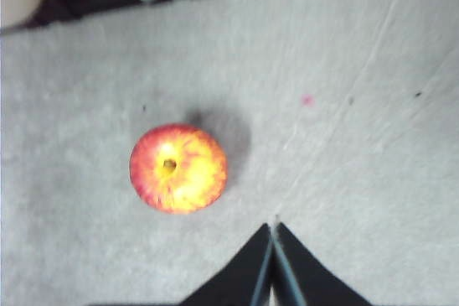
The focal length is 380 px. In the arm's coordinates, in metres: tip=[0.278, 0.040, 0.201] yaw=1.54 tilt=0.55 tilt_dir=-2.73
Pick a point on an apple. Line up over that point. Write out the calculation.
Apple: pixel (177, 168)
Spot straight below the gripper: (330, 218)
Error right in the image ≈ -0.111 m
Error up in the image ≈ 0.038 m
Image right, in the arm's axes = (cos(yaw), sin(yaw)) = (cos(1.54), sin(1.54)) = (0.031, 1.000)
Image up, in the arm's axes = (-sin(yaw), cos(yaw)) = (-1.000, 0.031)
Move = error right × image right + error up × image up = -0.111 × (0.031, 1.000) + 0.038 × (-1.000, 0.031) = (-0.041, -0.110) m
Target = tip + move = (0.278, 0.040) + (-0.041, -0.110) = (0.237, -0.070) m
Distance to move = √((-0.041)² + (-0.110)²) = 0.117 m
Lined up before the move (within 0.02 m)? 0.117 ≥ 0.02, so no
